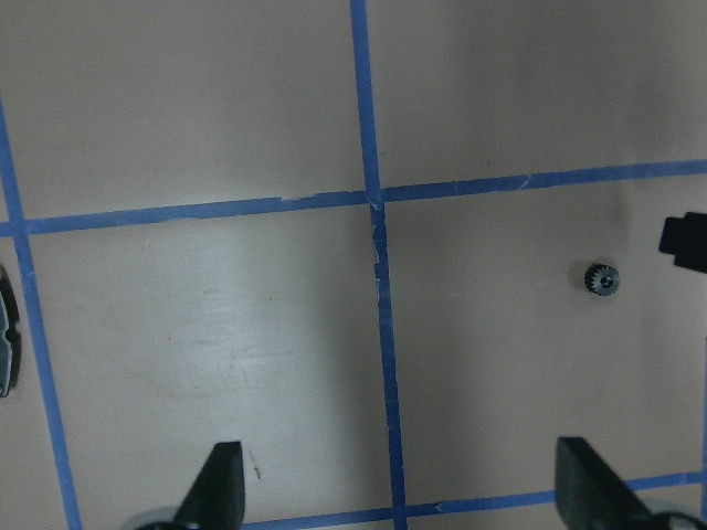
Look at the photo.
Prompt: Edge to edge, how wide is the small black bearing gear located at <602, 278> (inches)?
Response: Around 0.9 inches.

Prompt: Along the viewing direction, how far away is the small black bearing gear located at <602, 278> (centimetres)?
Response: Around 36.3 centimetres.

